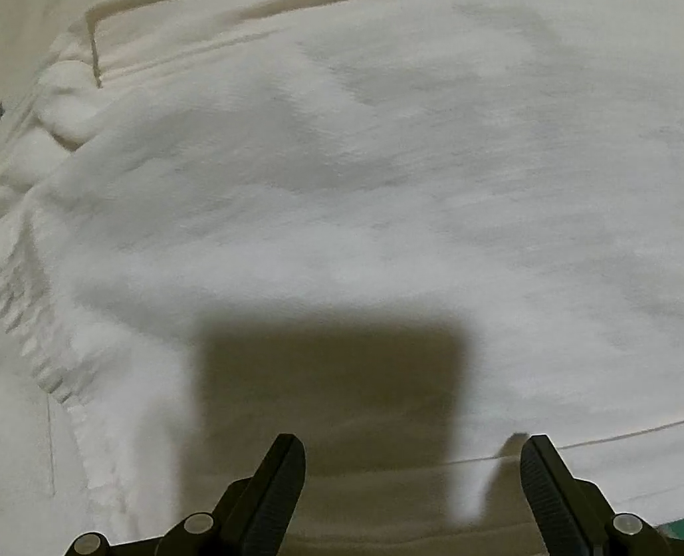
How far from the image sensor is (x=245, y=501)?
0.081 metres

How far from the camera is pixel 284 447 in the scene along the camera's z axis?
10.5 cm

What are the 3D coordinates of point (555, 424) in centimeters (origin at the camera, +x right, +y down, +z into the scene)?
(6.3, 4.3, 10.4)

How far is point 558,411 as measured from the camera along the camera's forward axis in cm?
10.4

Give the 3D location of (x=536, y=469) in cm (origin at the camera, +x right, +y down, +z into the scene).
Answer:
(4.9, 4.9, 8.9)

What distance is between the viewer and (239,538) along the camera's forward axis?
0.068 m

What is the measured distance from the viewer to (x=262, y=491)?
86 millimetres

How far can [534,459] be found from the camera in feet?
0.297

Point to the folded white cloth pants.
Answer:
[415,183]

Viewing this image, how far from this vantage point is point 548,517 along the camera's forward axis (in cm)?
7.5

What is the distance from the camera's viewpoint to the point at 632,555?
46 mm
